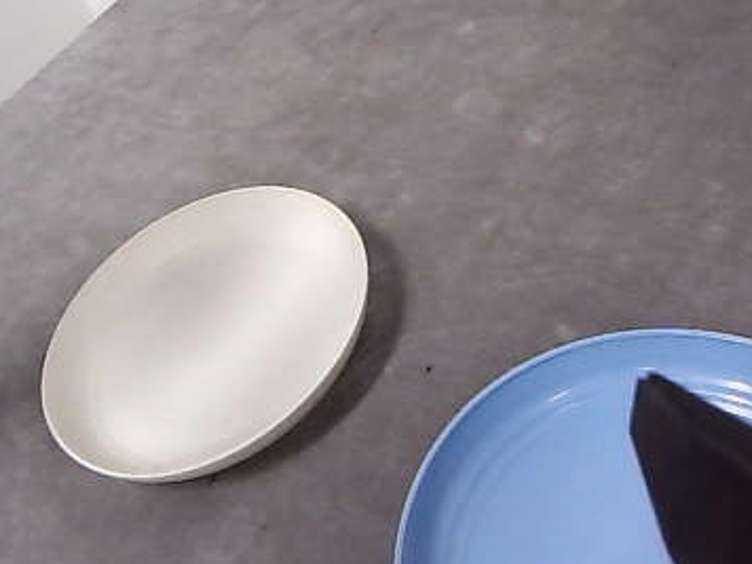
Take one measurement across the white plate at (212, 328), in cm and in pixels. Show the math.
True span ≈ 19.7 cm
Edge pixels: (80, 462), (334, 208)
Span in pixels = √((334 − 80)² + (462 − 208)²) = 359 px
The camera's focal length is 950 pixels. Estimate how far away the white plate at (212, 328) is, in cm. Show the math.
Depth = focal length × true span / span in pixels = 950 × 19.7 / 359 = 52.1 cm
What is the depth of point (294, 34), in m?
0.759
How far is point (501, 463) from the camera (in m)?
0.409
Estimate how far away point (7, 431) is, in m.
0.562
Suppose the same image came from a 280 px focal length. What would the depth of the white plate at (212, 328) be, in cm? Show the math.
Depth = focal length × true span / span in pixels = 280 × 19.7 / 359 = 15.4 cm
